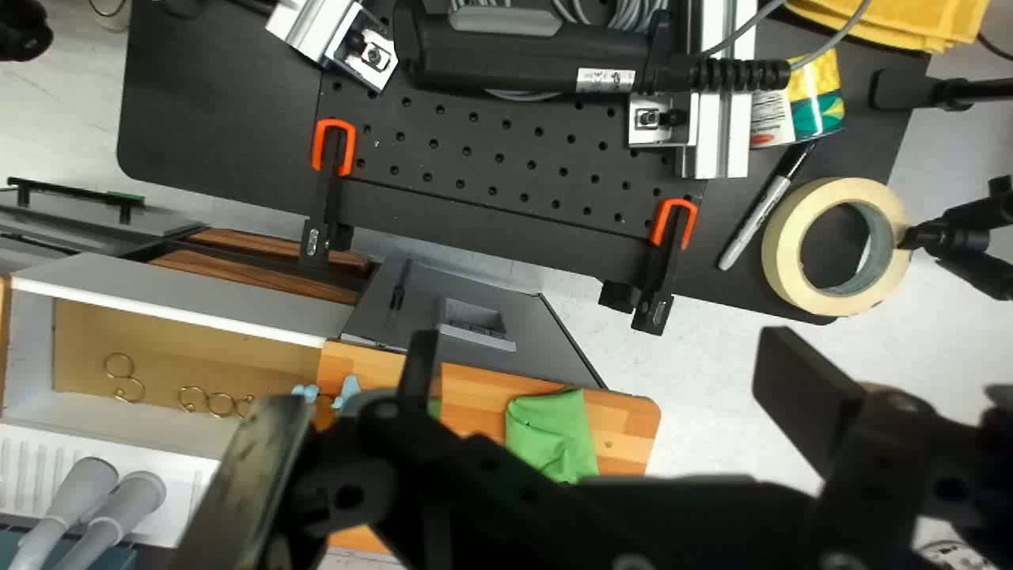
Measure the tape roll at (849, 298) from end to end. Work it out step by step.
Real span: about 13.6 cm
Opposite edges: (836, 178), (836, 316)
Span in pixels = 316 - 178 = 138 px
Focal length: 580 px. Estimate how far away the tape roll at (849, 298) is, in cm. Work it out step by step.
Depth = focal length * real span / span in pixels = 580 * 13.6 / 138 = 57.2 cm
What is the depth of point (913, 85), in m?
0.524
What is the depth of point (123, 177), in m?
1.144
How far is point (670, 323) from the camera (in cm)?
125.7
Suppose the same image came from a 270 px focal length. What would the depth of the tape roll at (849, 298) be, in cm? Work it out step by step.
Depth = focal length * real span / span in pixels = 270 * 13.6 / 138 = 26.6 cm
